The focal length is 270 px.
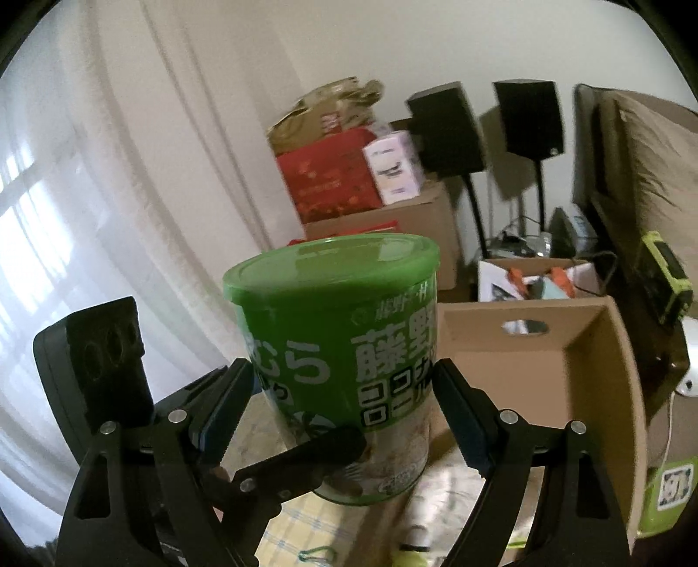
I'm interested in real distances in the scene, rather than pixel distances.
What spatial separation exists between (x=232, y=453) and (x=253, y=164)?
0.588 m

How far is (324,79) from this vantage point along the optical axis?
680 millimetres

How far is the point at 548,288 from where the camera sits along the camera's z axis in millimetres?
451

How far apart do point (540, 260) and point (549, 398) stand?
41.5 cm

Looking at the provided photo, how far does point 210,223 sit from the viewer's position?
47.0cm

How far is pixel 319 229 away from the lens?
2.086ft

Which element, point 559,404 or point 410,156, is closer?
point 559,404

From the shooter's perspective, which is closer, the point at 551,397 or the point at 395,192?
the point at 551,397

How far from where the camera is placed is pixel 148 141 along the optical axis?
33.6cm

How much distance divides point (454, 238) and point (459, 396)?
647mm

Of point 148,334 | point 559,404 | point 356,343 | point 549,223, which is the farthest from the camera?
point 549,223

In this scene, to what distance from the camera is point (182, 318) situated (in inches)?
17.84

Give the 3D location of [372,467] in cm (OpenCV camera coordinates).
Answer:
(1.3, 7.3, 9.3)

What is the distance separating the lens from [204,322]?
477 mm

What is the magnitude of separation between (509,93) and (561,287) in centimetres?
46.8

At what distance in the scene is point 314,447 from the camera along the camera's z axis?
82 millimetres

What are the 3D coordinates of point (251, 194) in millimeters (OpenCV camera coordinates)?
(-207, -220, 564)

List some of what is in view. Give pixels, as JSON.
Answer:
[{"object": "open brown cardboard box", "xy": [601, 393]}]
